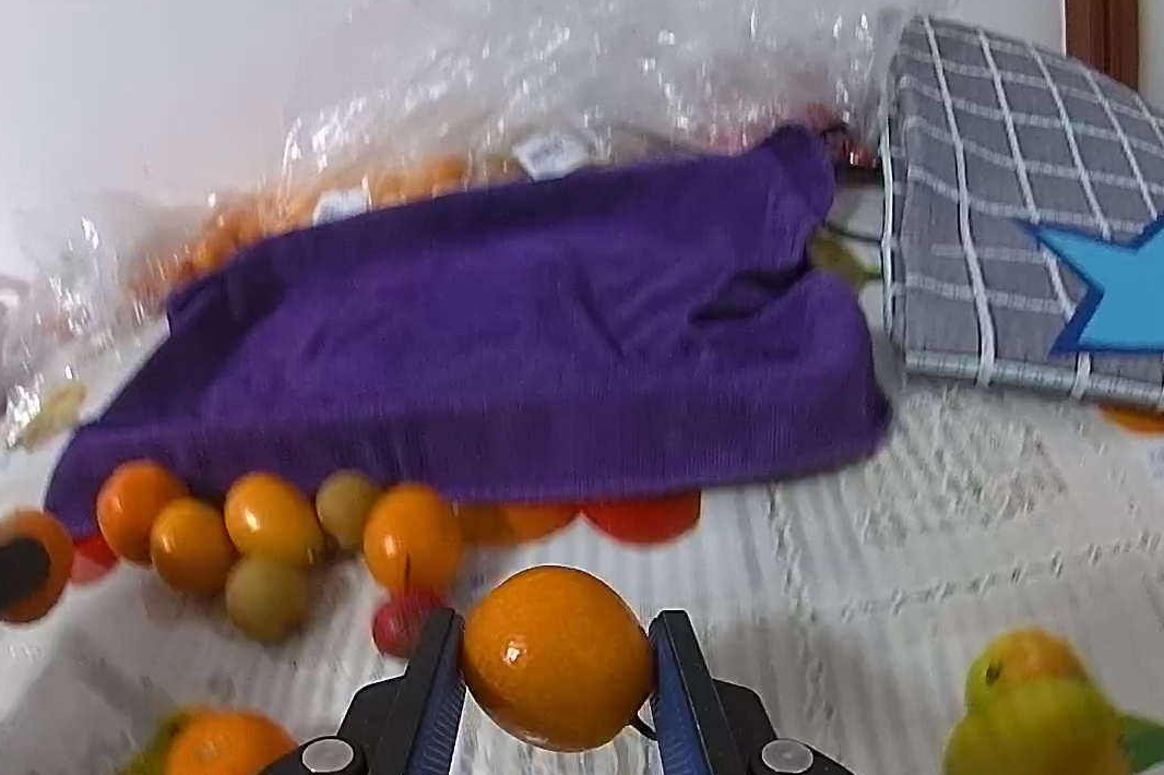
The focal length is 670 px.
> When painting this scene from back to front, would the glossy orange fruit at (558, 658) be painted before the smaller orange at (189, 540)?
no
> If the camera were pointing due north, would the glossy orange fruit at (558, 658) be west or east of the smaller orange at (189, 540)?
east
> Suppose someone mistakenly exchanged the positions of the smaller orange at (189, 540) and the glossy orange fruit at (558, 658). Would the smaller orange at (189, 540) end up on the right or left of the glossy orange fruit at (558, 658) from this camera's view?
right
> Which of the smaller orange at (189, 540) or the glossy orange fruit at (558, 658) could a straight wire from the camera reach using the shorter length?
the glossy orange fruit
